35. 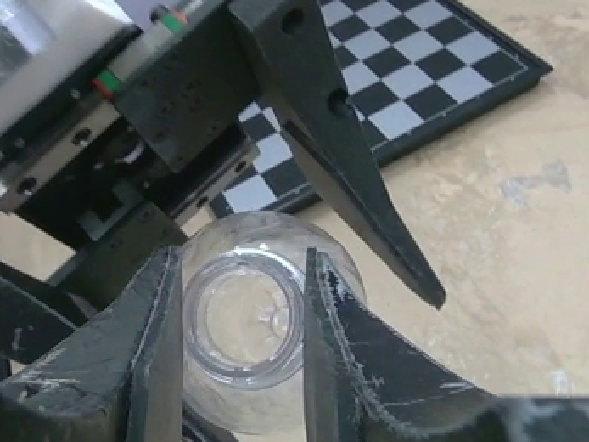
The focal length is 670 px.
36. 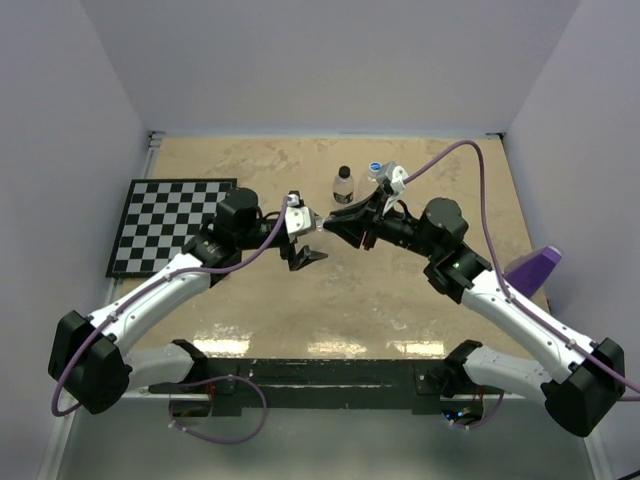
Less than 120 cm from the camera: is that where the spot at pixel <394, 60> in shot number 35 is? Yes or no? Yes
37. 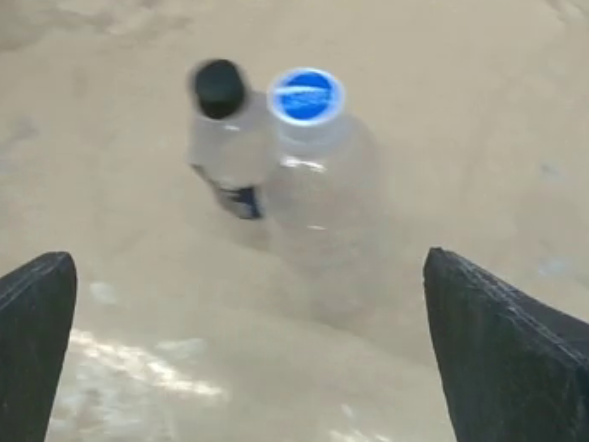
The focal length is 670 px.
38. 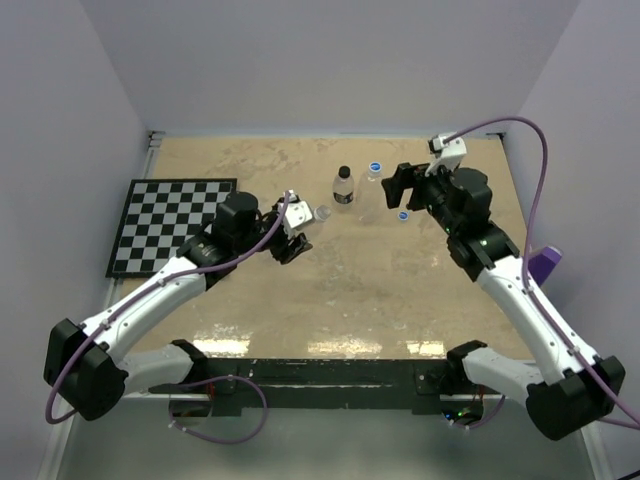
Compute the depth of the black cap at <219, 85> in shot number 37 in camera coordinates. 34.9 cm
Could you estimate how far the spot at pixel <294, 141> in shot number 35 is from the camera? 20.4 cm
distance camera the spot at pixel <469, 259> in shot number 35 50.5 cm
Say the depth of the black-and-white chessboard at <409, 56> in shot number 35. 62.6 cm
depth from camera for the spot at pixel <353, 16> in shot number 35 68.6 cm
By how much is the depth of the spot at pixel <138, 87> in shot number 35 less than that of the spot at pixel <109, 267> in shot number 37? 31.1 cm
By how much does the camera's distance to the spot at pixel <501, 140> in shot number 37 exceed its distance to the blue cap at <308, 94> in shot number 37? 21.7 cm
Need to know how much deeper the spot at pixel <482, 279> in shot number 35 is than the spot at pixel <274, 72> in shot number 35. 31.6 cm
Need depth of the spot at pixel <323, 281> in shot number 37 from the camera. 42.5 cm
